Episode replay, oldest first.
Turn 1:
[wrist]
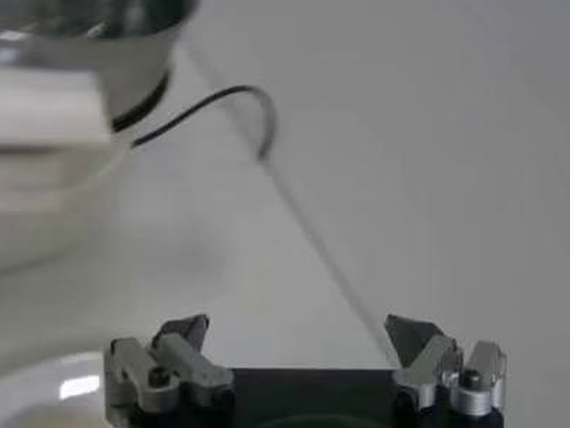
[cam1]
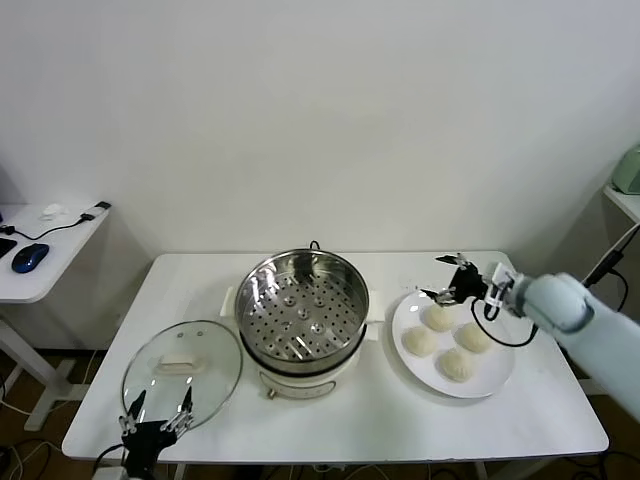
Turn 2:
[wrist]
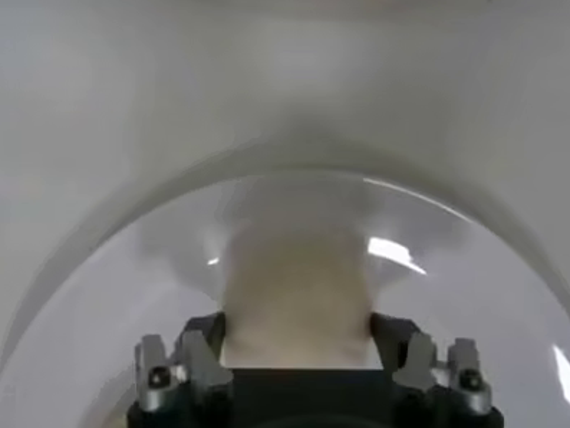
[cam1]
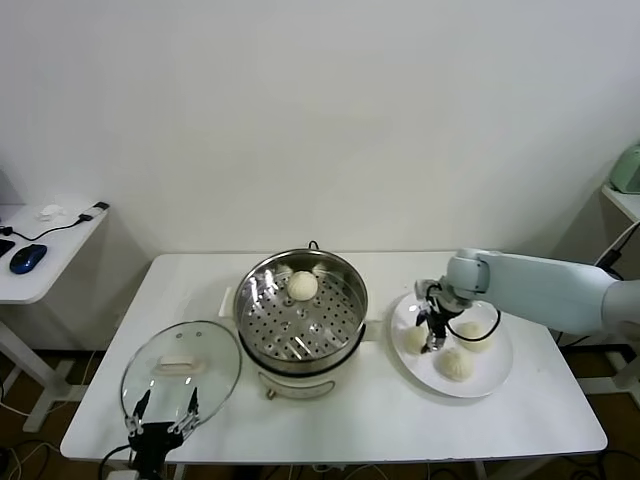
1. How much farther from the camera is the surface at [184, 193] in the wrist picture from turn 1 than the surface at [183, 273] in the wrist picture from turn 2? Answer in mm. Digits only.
256
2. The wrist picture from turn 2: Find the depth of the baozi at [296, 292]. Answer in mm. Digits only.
242
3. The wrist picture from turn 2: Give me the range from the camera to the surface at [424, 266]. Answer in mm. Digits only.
249
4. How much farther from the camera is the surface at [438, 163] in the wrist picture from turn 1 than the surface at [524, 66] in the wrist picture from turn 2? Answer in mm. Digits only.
175
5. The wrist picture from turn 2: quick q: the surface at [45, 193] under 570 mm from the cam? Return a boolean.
True
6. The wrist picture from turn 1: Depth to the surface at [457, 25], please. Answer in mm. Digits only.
432
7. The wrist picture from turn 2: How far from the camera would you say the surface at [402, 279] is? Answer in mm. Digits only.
250
